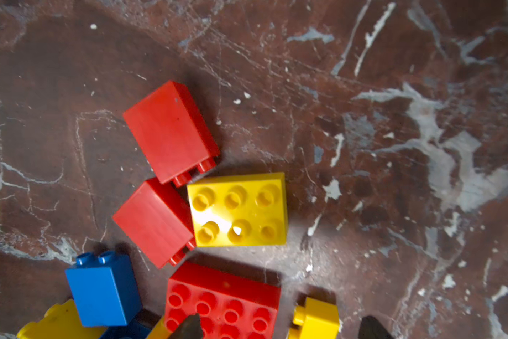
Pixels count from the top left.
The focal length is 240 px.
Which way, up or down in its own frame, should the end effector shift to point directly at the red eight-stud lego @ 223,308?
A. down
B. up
A
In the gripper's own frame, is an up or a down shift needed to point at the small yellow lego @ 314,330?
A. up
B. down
B
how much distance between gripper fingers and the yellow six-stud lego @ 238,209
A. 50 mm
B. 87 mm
A
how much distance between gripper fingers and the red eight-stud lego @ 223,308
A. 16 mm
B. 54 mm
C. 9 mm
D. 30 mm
B
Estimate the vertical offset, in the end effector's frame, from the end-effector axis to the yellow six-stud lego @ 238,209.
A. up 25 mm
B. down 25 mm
A
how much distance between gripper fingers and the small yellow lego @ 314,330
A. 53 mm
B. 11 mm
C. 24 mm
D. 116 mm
A
